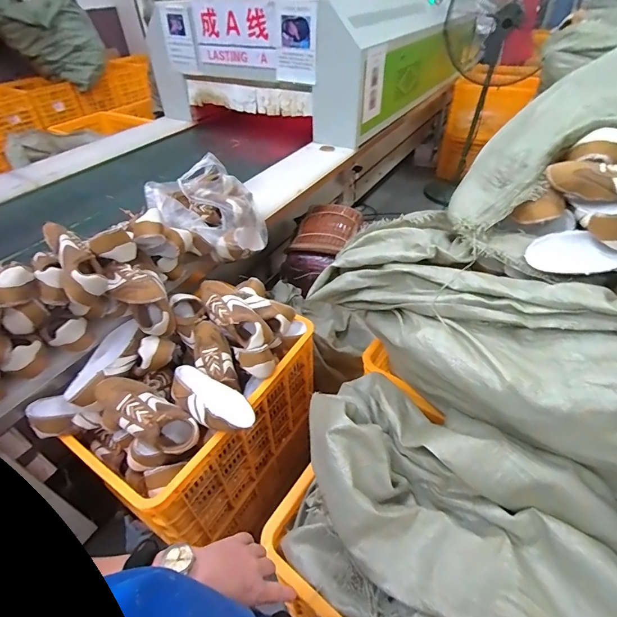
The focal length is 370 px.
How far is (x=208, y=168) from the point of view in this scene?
113.5cm

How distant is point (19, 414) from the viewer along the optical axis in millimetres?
803

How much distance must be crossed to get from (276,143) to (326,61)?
45.6cm

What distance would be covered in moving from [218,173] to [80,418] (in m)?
0.787

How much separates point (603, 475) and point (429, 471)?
23.9 cm

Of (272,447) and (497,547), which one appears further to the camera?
(272,447)

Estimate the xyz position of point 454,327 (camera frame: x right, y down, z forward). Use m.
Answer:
(0.239, 0.031, 0.600)

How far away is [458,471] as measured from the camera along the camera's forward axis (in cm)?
54.0

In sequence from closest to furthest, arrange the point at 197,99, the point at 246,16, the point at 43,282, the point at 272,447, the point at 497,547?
1. the point at 497,547
2. the point at 43,282
3. the point at 272,447
4. the point at 246,16
5. the point at 197,99

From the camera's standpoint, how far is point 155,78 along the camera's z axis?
81.23 inches

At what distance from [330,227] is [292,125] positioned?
2.273 ft

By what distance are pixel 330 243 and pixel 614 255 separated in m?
0.990

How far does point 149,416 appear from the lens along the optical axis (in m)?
0.783

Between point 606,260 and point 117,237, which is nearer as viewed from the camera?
point 606,260

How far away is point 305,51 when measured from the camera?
1.641 meters

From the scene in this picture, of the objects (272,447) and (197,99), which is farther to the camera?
(197,99)

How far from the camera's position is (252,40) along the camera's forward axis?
5.674ft

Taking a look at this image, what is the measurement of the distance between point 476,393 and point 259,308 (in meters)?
0.590

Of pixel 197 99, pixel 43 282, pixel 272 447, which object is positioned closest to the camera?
pixel 43 282

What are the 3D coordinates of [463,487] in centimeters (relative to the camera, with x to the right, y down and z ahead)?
(25.2, 29.1, 59.7)

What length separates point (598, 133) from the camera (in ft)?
2.140

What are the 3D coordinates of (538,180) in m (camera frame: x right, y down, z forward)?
(0.413, -0.231, 0.662)

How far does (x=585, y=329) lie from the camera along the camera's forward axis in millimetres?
531
